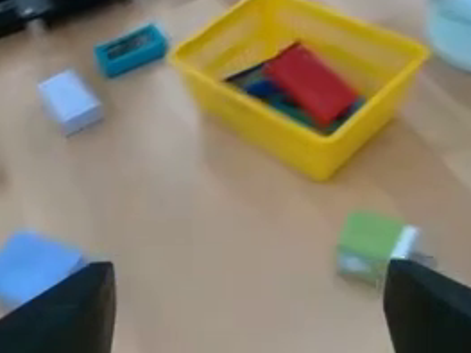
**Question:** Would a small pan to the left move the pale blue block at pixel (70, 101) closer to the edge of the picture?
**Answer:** No

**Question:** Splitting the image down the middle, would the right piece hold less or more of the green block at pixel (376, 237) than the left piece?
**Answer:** More

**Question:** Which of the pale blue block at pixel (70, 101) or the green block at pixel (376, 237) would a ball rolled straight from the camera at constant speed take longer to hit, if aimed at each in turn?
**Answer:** The pale blue block

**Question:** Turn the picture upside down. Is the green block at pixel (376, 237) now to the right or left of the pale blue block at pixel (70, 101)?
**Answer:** Left

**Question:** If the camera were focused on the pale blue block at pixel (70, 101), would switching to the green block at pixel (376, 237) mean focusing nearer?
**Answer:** Yes

